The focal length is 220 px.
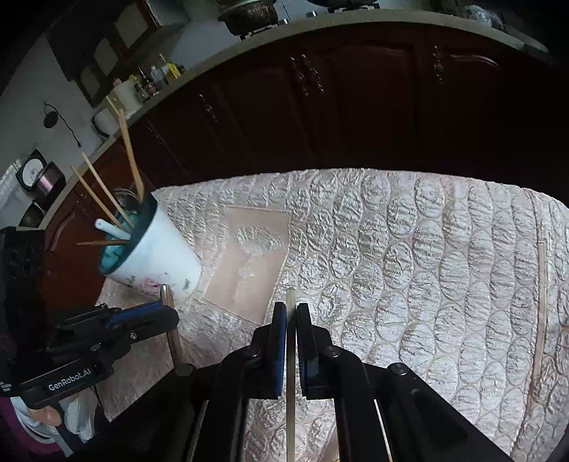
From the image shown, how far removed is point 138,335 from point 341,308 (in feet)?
0.535

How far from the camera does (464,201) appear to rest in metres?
0.153

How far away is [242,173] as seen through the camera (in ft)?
3.346

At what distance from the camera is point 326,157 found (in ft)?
2.673

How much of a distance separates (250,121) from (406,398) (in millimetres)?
882

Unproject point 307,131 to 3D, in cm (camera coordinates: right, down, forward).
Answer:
(8.3, -36.8, 74.2)

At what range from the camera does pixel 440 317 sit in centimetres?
14.0

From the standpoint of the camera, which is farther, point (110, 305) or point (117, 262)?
point (110, 305)

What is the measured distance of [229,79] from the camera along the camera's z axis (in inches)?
24.73

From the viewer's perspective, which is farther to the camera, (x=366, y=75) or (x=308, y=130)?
(x=308, y=130)

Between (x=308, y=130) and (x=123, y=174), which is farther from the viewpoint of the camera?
(x=123, y=174)

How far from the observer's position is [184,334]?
0.224 meters

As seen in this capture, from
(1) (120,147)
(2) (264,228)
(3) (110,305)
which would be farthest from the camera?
(1) (120,147)

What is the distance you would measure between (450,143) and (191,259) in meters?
0.824

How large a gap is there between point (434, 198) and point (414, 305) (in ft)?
0.328

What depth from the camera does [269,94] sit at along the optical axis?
25.85 inches

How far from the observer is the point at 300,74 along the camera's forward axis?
22.35 inches

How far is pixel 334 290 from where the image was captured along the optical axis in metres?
0.197

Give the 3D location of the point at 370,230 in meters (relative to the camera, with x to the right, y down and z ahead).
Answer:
(0.081, -0.001, 0.195)

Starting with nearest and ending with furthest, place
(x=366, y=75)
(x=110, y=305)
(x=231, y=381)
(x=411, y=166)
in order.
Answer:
(x=231, y=381) → (x=110, y=305) → (x=366, y=75) → (x=411, y=166)

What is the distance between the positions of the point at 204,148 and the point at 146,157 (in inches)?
17.94

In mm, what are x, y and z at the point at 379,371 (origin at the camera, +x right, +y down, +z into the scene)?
(35, 51, 62)

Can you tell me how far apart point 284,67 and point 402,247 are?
67.1 cm
